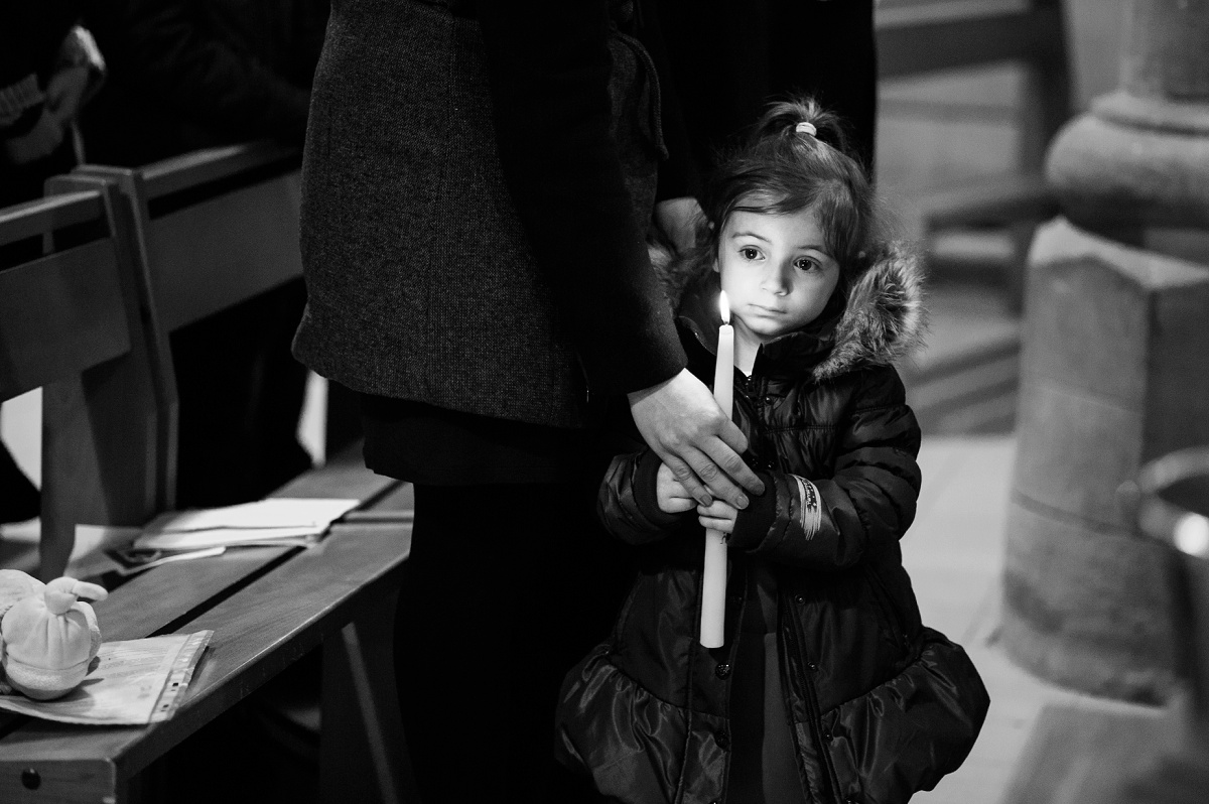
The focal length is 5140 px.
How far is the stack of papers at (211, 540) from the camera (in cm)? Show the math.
Opposite edges: (72, 549), (354, 509)
True size ≈ 28.3 cm
Size in the image = √((354 − 72)² + (549 − 509)²) = 285 px
Depth = focal length × true size / size in the image = 5140 × 28.3 / 285 = 510.4 cm
